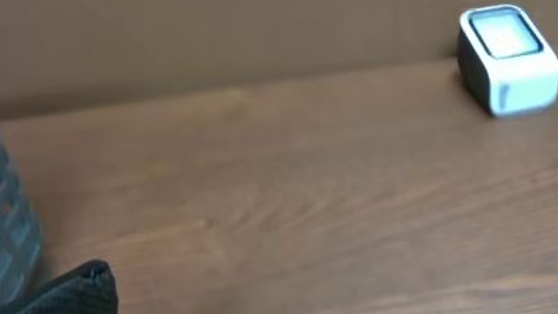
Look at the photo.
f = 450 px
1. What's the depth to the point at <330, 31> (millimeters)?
610 mm
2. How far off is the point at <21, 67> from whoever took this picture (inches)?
26 in
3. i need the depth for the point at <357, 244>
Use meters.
0.40 m
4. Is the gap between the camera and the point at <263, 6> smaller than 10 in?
no
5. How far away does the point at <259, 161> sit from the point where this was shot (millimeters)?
512 mm
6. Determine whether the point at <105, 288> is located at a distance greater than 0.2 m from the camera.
no
